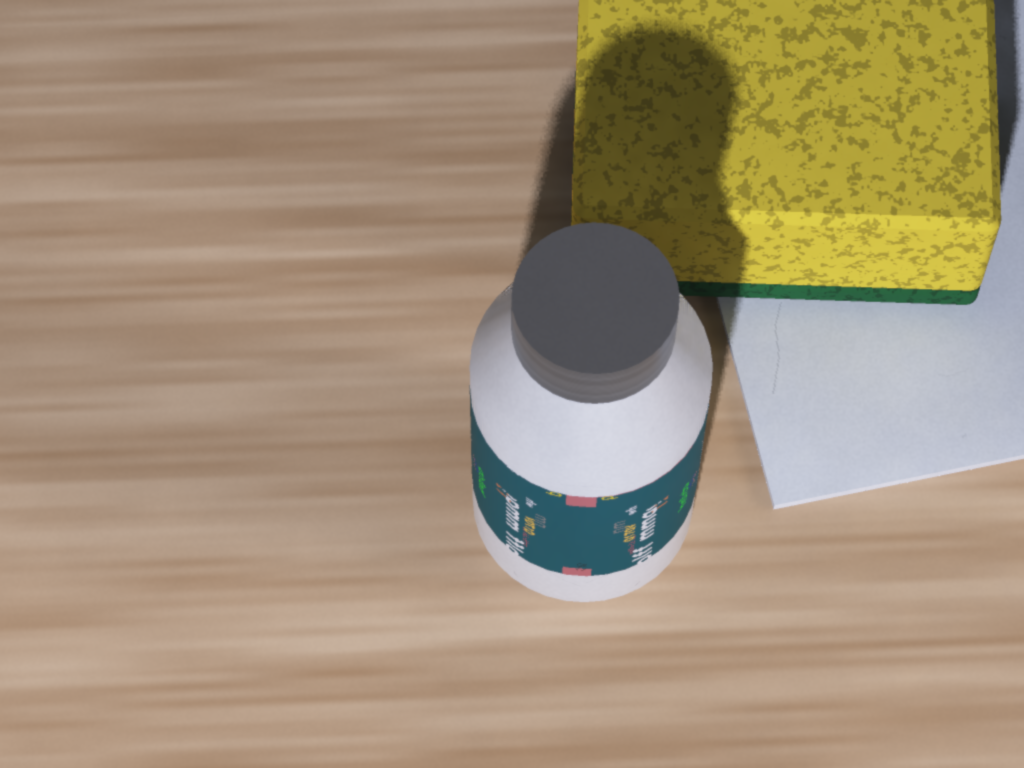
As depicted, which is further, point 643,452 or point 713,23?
point 713,23

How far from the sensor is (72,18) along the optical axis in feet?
2.253

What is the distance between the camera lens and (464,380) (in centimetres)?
65.1

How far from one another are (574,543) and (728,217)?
75mm

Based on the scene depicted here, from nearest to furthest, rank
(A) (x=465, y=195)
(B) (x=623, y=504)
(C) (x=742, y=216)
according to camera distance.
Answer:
(B) (x=623, y=504) < (C) (x=742, y=216) < (A) (x=465, y=195)

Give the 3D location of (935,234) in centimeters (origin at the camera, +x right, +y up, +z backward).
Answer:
(8.5, 3.0, -62.6)

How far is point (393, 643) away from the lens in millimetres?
627

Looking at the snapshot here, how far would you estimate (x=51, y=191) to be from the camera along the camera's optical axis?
0.669 m

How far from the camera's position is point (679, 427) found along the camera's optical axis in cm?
57.2

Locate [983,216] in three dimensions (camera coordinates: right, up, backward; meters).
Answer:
(0.095, 0.034, -0.623)

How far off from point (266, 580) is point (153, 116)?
11.1 centimetres

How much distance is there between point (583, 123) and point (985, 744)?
0.488ft

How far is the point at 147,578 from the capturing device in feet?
2.075

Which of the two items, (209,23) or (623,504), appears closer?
(623,504)

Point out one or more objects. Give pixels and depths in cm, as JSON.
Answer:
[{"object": "sponge", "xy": [794, 143], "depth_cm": 63.0}]

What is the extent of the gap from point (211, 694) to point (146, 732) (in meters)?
0.015

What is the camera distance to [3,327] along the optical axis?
65.6 centimetres

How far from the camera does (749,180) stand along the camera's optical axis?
0.626m
